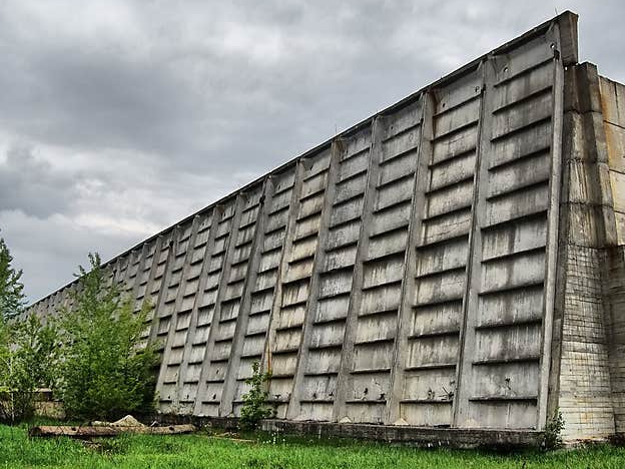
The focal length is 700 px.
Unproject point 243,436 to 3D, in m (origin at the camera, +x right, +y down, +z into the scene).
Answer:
(-1.78, 5.28, 18.34)

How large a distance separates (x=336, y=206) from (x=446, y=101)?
4.77m

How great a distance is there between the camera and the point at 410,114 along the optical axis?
58.6 feet

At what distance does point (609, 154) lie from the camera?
13.4 metres

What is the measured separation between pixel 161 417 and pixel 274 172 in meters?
9.74

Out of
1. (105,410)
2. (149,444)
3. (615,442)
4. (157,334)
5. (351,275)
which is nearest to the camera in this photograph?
(615,442)

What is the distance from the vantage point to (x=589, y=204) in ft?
42.0

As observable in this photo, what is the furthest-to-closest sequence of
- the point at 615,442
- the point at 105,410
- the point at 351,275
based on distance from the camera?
the point at 105,410, the point at 351,275, the point at 615,442

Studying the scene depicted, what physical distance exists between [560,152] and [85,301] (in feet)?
63.7

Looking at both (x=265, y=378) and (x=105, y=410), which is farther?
(x=105, y=410)

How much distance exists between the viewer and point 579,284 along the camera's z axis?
1219cm

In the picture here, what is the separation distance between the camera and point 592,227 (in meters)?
12.7

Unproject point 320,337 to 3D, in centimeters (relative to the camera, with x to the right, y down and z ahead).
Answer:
(20, 269, 1827)

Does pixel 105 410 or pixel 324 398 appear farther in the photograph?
pixel 105 410

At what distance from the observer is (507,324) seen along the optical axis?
12.7 meters

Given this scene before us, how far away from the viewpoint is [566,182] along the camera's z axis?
1275 centimetres

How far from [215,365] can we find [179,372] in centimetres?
270

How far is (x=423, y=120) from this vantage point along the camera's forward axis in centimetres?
1687

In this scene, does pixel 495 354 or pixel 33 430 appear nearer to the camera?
pixel 495 354

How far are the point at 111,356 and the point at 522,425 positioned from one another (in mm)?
16954

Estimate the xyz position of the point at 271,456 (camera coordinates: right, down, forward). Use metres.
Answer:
(-0.70, 3.86, 12.18)

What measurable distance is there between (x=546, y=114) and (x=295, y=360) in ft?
31.2

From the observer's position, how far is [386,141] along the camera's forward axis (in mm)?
18623
